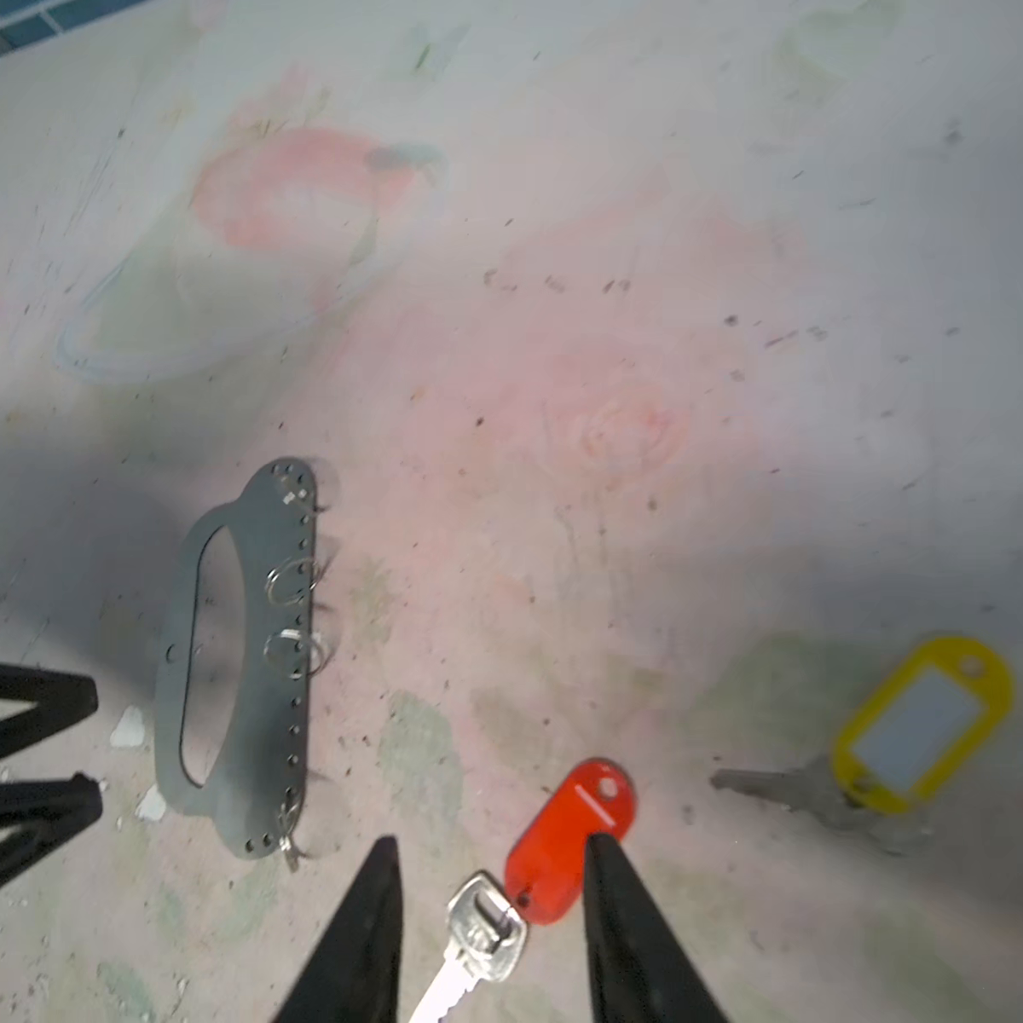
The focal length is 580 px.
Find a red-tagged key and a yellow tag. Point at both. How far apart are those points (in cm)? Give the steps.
Red-tagged key: at (593, 800), depth ≈ 17.2 cm
Yellow tag: at (940, 705), depth ≈ 14.7 cm
Difference in the image plane ≈ 9.0 cm
Depth difference = 17.2 - 14.7 = 2.5 cm
Distance = sqrt(difference in the image plane^2 + depth difference^2) = sqrt(9.0^2 + 2.5^2) = 9.3 cm
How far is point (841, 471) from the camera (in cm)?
17.2
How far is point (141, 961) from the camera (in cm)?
22.1
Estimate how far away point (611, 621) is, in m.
0.19
